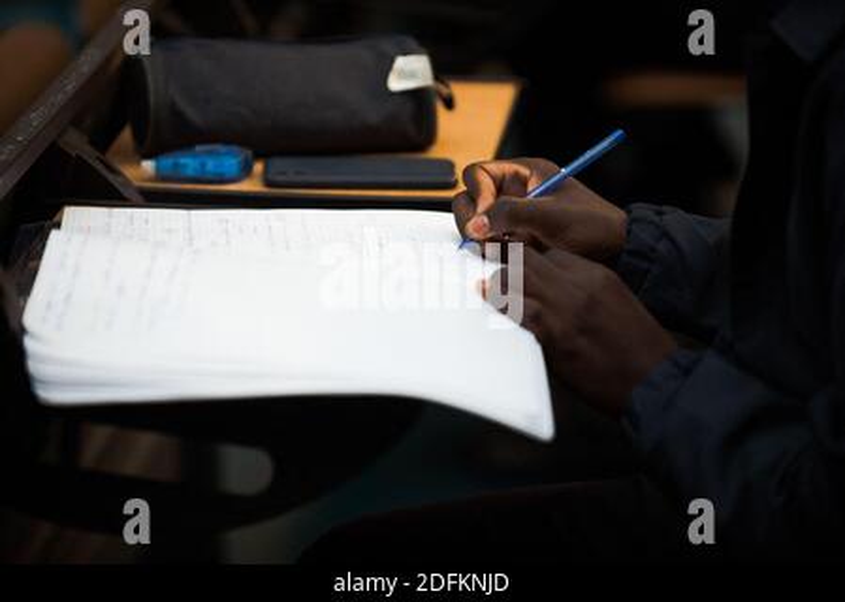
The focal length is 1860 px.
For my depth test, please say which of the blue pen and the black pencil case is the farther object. black pencil case
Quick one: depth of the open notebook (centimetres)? 93.4
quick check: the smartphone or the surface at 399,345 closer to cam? surface at 399,345
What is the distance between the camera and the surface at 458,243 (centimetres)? 107.0
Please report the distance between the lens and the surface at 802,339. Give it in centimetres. 94.4
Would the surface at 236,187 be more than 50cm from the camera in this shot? Yes
